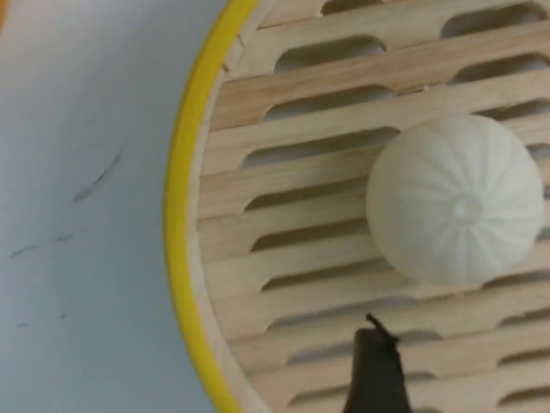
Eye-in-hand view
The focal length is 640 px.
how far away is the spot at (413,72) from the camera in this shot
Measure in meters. That's 0.205 meters.
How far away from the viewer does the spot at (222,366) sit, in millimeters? Its depth is about 195 millimeters.
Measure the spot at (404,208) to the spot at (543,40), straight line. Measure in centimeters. Around 7.7 centimeters, point to point.
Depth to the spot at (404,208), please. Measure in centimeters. Around 17.6 centimeters.
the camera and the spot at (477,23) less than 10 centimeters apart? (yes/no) No
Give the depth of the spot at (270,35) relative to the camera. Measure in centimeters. It's about 19.7 centimeters away.
